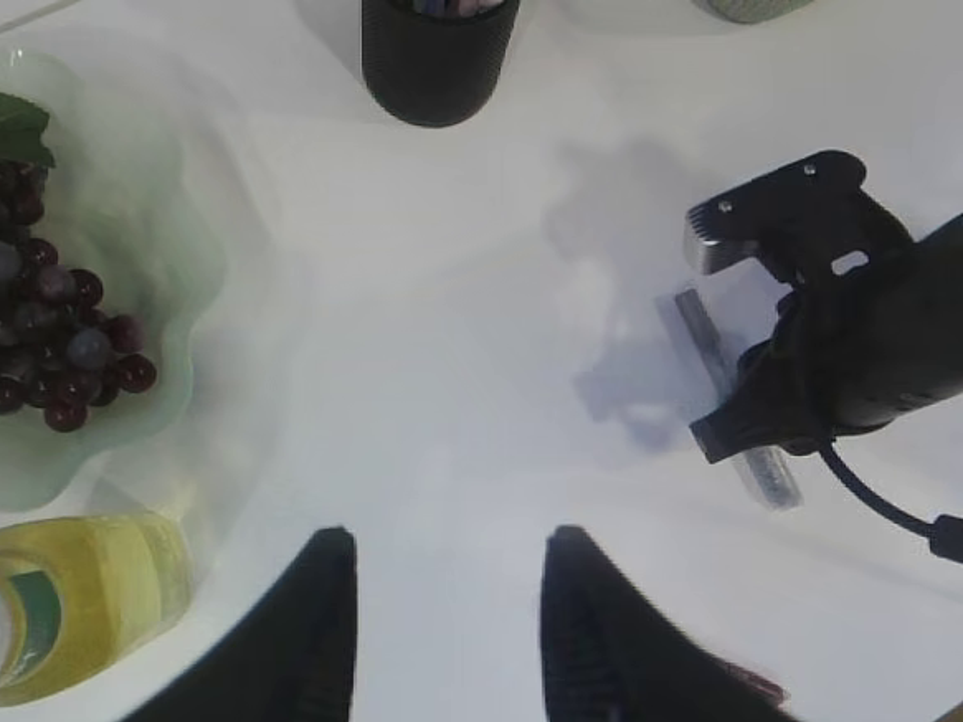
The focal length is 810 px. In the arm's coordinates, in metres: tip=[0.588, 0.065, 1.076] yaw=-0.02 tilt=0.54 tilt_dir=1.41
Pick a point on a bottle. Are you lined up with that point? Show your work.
Bottle: at (32, 607)
Going straight down, the gripper lands at: (392, 525)
Offset right in the image ≈ -0.115 m
Offset up in the image ≈ -0.021 m
Image right, in the arm's axes = (cos(yaw), sin(yaw)) = (cos(-0.02), sin(-0.02)) = (1.000, -0.020)
Image up, in the arm's axes = (-sin(yaw), cos(yaw)) = (0.020, 1.000)
Move = offset right * image right + offset up * image up = -0.115 * (1.000, -0.020) + (-0.021) * (0.020, 1.000) = (-0.115, -0.019) m
Target = tip + move = (0.588, 0.065) + (-0.115, -0.019) = (0.473, 0.046) m
Distance to move = sqrt((-0.115)^2 + (-0.019)^2) = 0.117 m
Lined up (within 0.02 m)? 0.117 >= 0.02, so no
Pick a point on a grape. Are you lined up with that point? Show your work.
Grape: at (88, 347)
Going straight down, the gripper lands at: (392, 525)
Offset right in the image ≈ -0.137 m
Offset up in the image ≈ 0.077 m
Image right, in the arm's axes = (cos(yaw), sin(yaw)) = (cos(-0.02), sin(-0.02)) = (1.000, -0.020)
Image up, in the arm's axes = (-sin(yaw), cos(yaw)) = (0.020, 1.000)
Move = offset right * image right + offset up * image up = -0.137 * (1.000, -0.020) + 0.077 * (0.020, 1.000) = (-0.135, 0.080) m
Target = tip + move = (0.588, 0.065) + (-0.135, 0.080) = (0.453, 0.145) m
Distance to move = sqrt((-0.135)^2 + 0.080^2) = 0.157 m
Lined up (within 0.02 m)? 0.157 >= 0.02, so no
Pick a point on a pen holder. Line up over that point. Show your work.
Pen holder: at (431, 70)
Going straight down, the gripper lands at: (392, 525)
Offset right in the image ≈ 0.014 m
Offset up in the image ≈ 0.226 m
Image right, in the arm's axes = (cos(yaw), sin(yaw)) = (cos(-0.02), sin(-0.02)) = (1.000, -0.020)
Image up, in the arm's axes = (-sin(yaw), cos(yaw)) = (0.020, 1.000)
Move = offset right * image right + offset up * image up = 0.014 * (1.000, -0.020) + 0.226 * (0.020, 1.000) = (0.019, 0.226) m
Target = tip + move = (0.588, 0.065) + (0.019, 0.226) = (0.607, 0.291) m
Distance to move = sqrt(0.019^2 + 0.226^2) = 0.227 m
Lined up before the move (within 0.02 m)? 0.227 >= 0.02, so no
